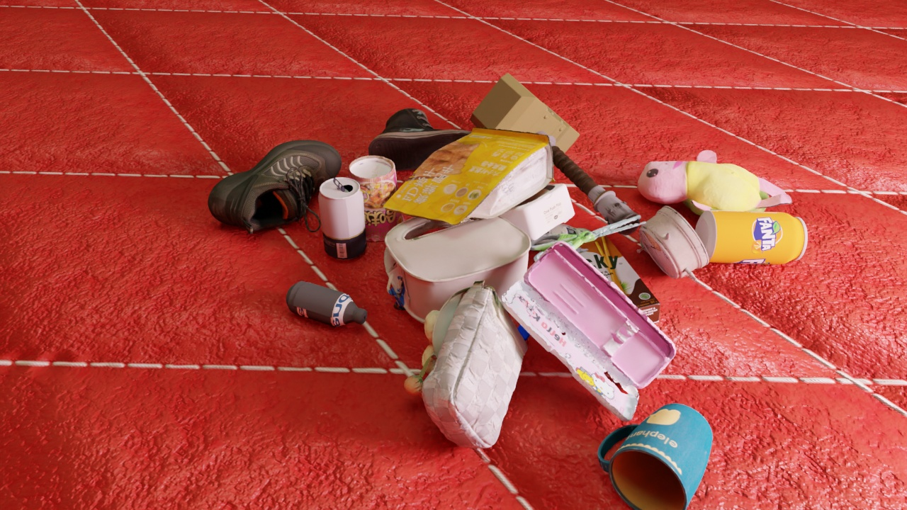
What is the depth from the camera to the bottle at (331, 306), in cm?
86.6
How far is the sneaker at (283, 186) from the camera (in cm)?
103.9
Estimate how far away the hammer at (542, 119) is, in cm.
106.2
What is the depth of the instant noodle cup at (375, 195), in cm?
102.2
